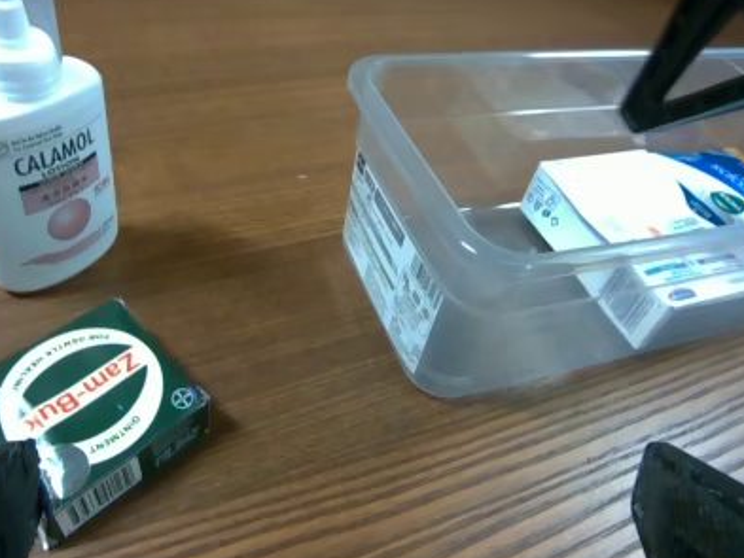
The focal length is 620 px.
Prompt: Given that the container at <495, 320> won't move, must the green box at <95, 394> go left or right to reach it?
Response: right

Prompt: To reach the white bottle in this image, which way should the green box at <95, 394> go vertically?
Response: up

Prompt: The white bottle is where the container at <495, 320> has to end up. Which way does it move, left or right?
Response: left

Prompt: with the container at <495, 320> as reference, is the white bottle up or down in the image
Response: up

